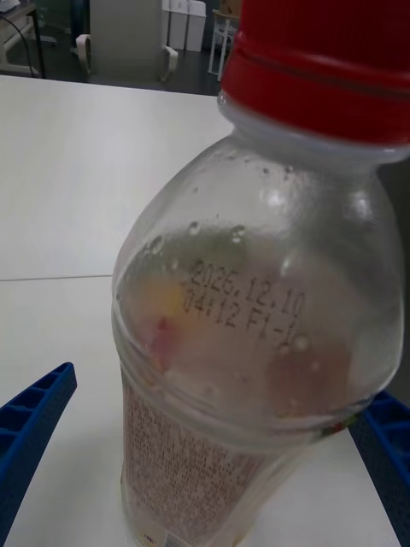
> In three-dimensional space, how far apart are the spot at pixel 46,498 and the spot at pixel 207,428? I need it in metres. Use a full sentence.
The distance of the spot at pixel 46,498 from the spot at pixel 207,428 is about 0.149 metres.
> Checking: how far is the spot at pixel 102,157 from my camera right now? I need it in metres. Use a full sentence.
The z-distance from the camera to the spot at pixel 102,157 is 0.460 metres.
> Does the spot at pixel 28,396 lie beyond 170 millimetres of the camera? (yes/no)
No
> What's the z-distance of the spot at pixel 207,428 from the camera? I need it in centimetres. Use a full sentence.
Relative to the camera, the spot at pixel 207,428 sits at a depth of 6.4 centimetres.
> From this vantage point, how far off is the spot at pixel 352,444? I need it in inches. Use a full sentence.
The camera is separated from the spot at pixel 352,444 by 8.1 inches.
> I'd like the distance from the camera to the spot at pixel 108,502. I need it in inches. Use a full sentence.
In this image, the depth of the spot at pixel 108,502 is roughly 6.5 inches.
